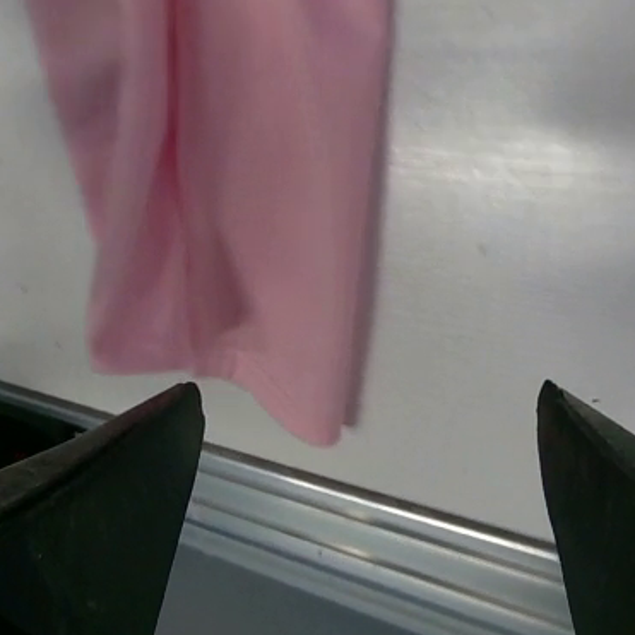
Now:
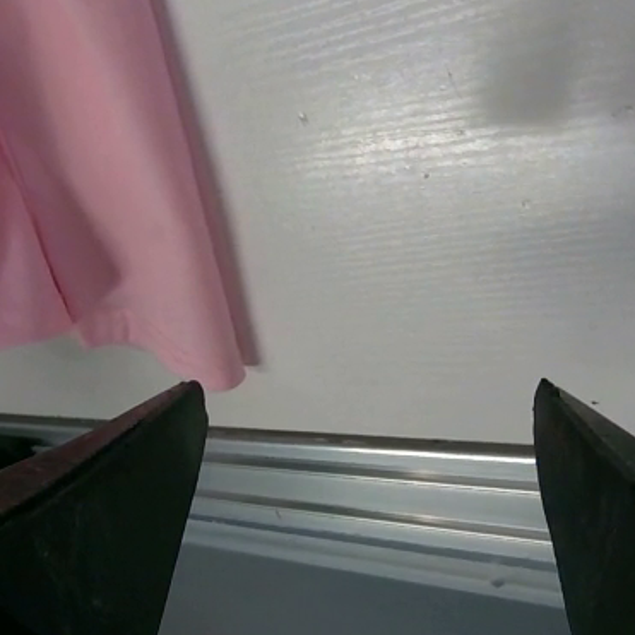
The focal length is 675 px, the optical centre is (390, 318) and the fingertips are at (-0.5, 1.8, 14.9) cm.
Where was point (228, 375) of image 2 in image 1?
[324, 431]
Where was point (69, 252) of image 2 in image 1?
[208, 289]
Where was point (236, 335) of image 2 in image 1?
[346, 391]
